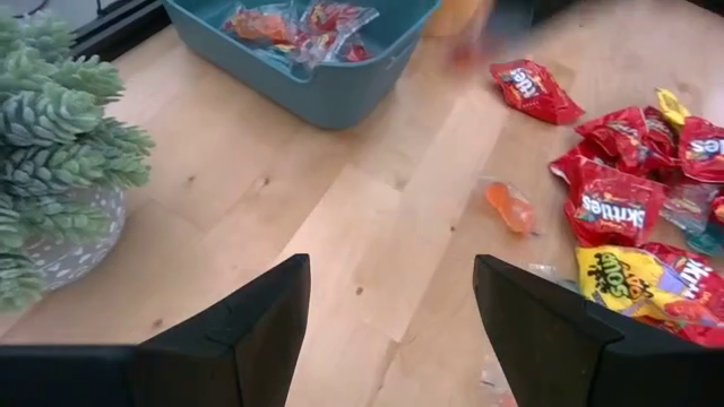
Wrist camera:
Query: Relative to the yellow packet near [674, 111], which way, right or left in the camera view, is the gripper's sideways misalignment?
Options: left | right
Result: left
Query: Is the yellow packet near [674, 111] farther from the left or right edge of the photo?
Options: left | right
Result: left
